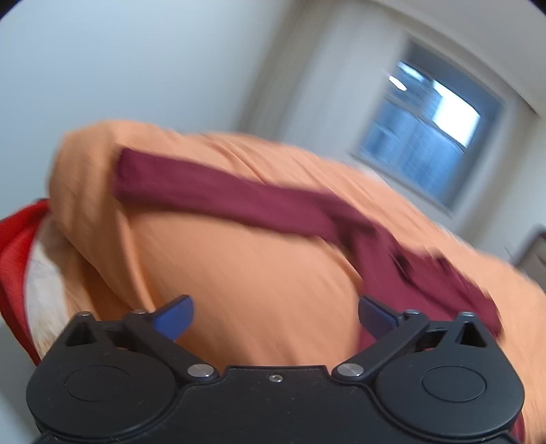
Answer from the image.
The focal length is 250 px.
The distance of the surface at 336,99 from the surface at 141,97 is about two hundred eleven centimetres.
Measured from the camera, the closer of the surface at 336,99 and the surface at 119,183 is the surface at 119,183.
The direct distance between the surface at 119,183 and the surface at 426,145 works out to three hundred ninety-two centimetres.
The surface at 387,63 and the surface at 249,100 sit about one hundred seventy-five centimetres from each other.
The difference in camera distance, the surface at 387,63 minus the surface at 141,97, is eighty-nine centimetres.
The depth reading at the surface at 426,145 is three hundred eleven centimetres.
